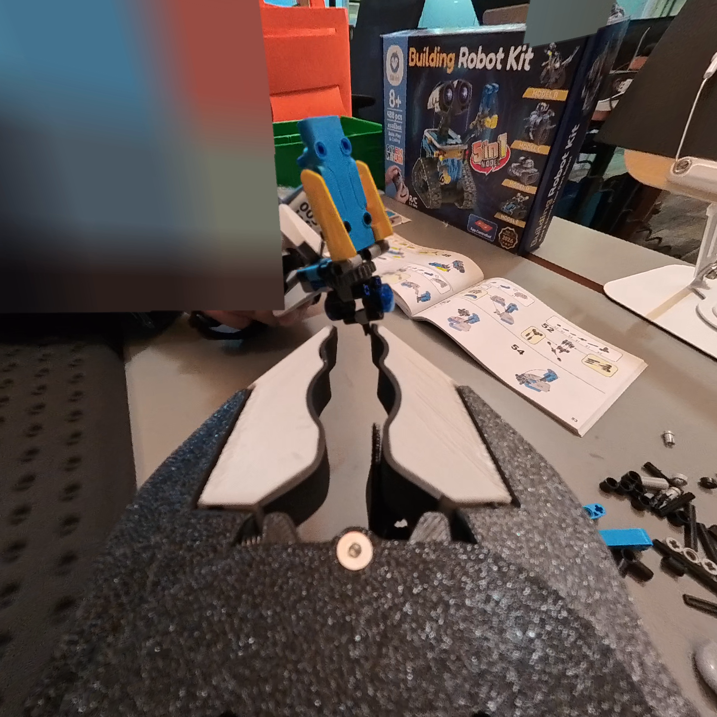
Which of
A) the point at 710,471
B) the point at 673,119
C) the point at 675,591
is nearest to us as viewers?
the point at 675,591

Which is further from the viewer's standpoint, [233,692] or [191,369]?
[191,369]

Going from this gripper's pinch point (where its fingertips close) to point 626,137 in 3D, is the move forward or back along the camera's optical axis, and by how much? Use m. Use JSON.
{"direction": "forward", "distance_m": 0.151}

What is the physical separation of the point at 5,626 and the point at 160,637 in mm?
185

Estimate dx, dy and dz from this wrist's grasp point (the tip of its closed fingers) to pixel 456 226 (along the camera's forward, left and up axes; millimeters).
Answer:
(349, -163, 204)

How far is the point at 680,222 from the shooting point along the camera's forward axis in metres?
2.165

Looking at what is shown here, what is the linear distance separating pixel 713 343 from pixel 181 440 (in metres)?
0.493

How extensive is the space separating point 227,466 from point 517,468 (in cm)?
6.8

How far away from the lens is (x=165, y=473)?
69 millimetres

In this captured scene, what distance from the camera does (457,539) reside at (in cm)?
6.3

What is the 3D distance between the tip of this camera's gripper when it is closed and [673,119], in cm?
36.8

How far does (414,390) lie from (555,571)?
2.05 inches

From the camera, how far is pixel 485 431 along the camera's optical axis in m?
0.079

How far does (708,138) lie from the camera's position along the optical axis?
252 mm

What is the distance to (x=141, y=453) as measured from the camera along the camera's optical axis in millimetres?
220

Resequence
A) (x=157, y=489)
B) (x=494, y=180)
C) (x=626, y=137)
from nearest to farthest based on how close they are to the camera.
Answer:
(x=157, y=489) → (x=626, y=137) → (x=494, y=180)

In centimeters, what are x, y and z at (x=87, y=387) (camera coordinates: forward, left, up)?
(23.9, 21.5, -2.3)

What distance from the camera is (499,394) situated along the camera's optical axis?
257mm

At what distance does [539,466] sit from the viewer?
0.070m

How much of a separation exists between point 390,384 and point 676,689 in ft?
0.253

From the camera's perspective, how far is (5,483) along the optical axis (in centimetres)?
18.4

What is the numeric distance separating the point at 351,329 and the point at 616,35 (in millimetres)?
368

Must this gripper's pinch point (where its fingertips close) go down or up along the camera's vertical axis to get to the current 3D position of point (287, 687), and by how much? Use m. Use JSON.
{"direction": "down", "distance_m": 0.057}

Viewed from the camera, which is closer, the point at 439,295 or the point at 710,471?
the point at 710,471

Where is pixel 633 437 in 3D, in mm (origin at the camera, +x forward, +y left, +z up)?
(228, -209, -60)

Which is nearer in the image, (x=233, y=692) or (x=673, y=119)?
(x=233, y=692)

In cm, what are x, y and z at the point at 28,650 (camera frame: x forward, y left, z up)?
(13.3, 14.6, -12.9)
